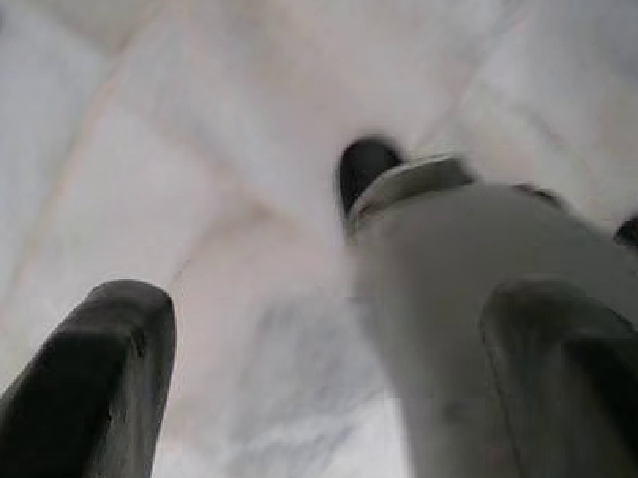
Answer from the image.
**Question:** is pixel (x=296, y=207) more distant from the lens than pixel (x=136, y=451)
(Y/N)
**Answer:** Y

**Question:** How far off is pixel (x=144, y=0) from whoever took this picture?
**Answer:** 580mm

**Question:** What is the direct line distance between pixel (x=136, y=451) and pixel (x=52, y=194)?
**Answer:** 580mm

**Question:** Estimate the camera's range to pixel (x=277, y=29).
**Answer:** 583mm

